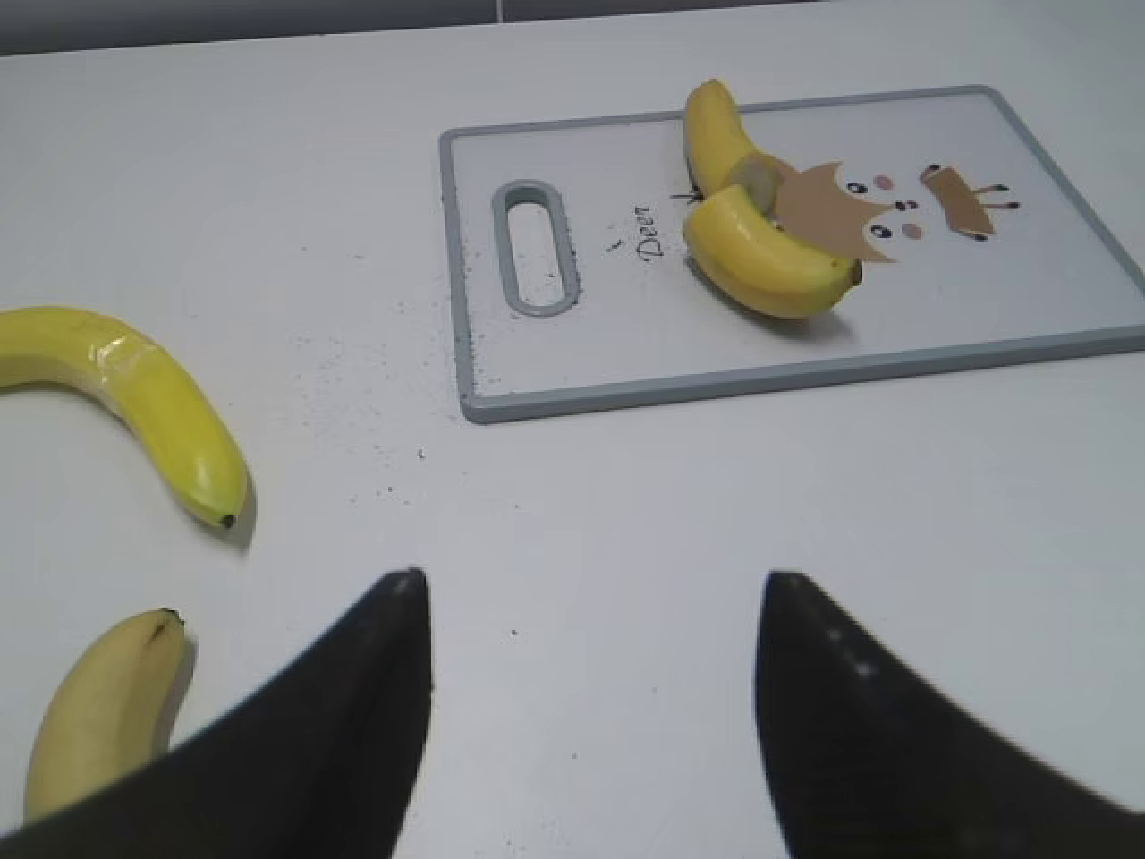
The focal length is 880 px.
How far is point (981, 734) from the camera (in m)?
0.080
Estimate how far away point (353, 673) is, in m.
0.089
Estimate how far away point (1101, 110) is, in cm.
55.1
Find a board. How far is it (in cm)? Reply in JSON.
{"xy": [539, 358], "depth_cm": 42.8}
